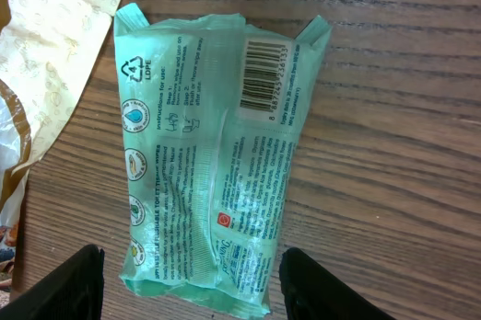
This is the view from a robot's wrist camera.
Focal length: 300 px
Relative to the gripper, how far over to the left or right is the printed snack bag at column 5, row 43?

9.0 cm to the left.

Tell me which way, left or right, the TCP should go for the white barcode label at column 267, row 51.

Right.

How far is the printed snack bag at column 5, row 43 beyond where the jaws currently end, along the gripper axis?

7.2 cm.

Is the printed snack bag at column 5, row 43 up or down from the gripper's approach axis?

Up.

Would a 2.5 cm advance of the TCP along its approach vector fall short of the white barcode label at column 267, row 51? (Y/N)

Y.

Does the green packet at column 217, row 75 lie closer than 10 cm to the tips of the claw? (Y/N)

Y.

